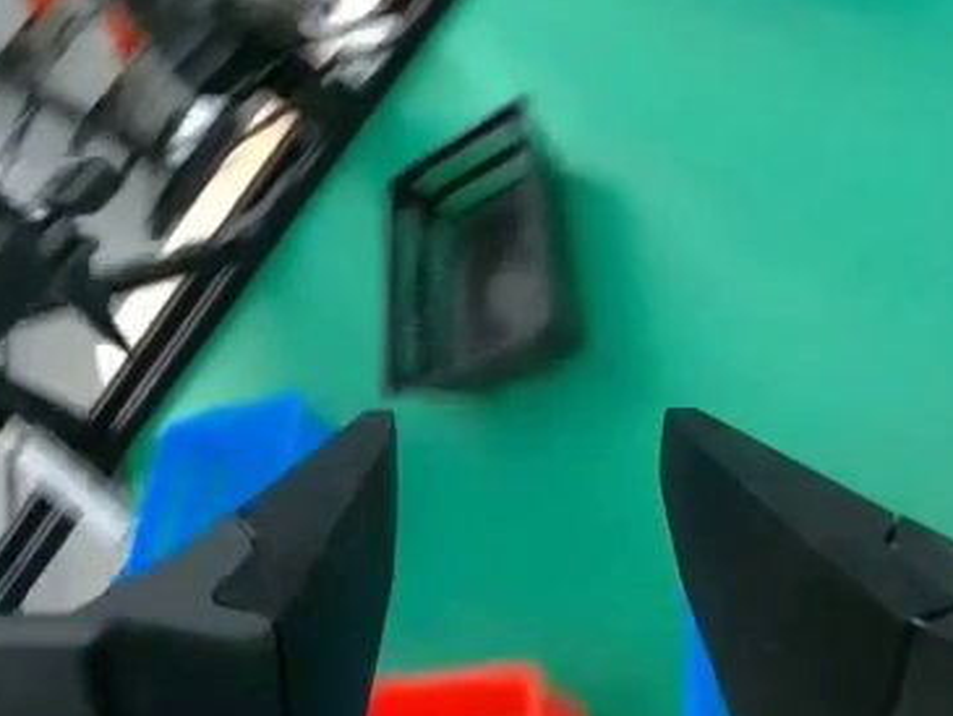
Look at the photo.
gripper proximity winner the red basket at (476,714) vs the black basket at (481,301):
red basket
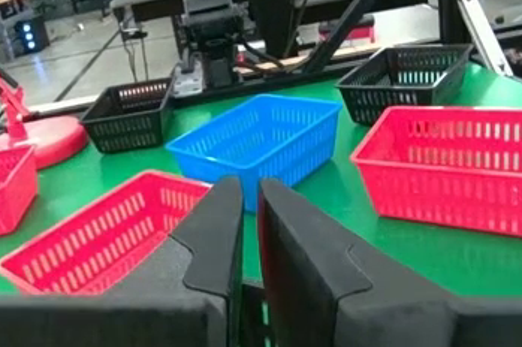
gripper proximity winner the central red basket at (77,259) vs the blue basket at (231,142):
central red basket
